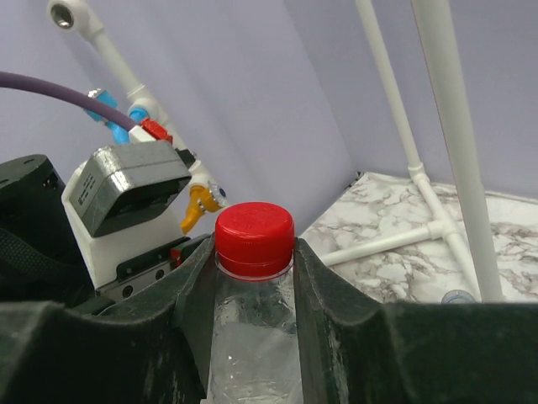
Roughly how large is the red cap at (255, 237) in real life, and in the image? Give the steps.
Physical size ≈ 3.3 cm
Endpoints: (255, 202), (255, 280)
Apparent size = 280 - 202 = 78 px
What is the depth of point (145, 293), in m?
0.09
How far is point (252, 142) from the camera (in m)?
0.75
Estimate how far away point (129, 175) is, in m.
0.14
